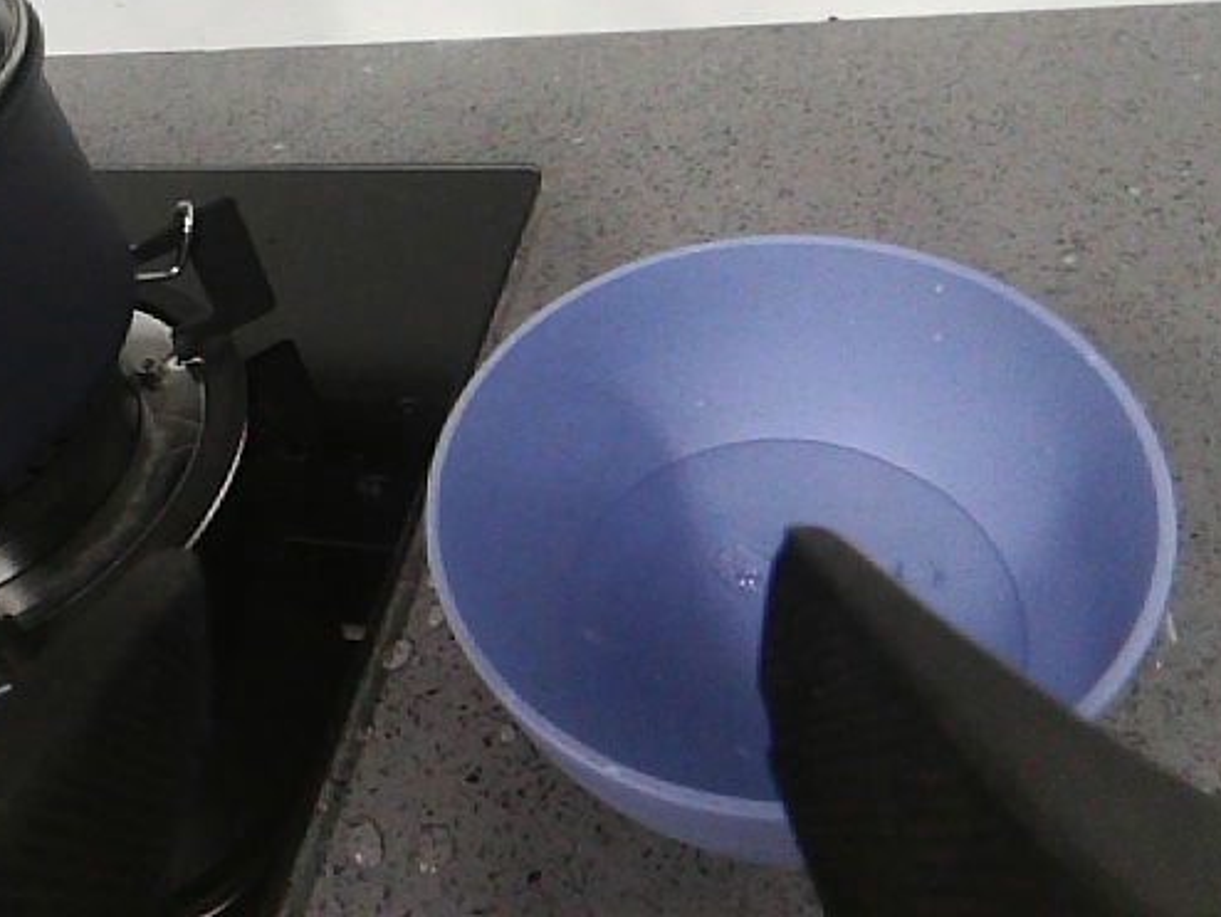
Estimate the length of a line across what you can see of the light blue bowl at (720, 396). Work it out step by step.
Actual size ~ 14.5 cm
Edges: (480, 674), (1112, 368)
Size in the image = sqrt((1112 - 480)**2 + (674 - 368)**2) = 702 px
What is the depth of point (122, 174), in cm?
52.1
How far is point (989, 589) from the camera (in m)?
0.282
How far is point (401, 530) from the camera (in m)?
0.345
